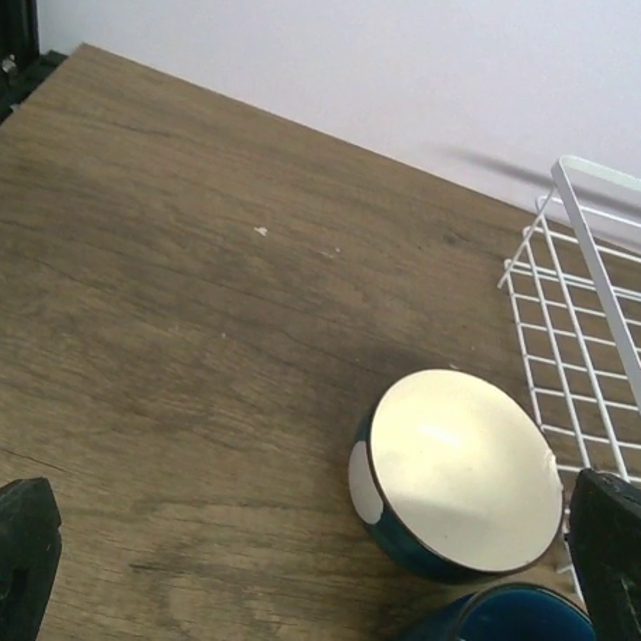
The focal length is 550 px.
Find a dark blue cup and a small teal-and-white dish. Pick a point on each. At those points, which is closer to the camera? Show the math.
Dark blue cup: at (516, 612), depth ≈ 24.2 cm
Small teal-and-white dish: at (452, 472), depth ≈ 33.9 cm
Comparison: 24.2 < 33.9
Closer to the camera: dark blue cup
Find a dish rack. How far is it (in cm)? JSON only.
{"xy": [634, 310], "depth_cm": 52.6}
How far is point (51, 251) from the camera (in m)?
0.362
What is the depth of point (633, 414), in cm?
43.9
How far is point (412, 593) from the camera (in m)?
0.300
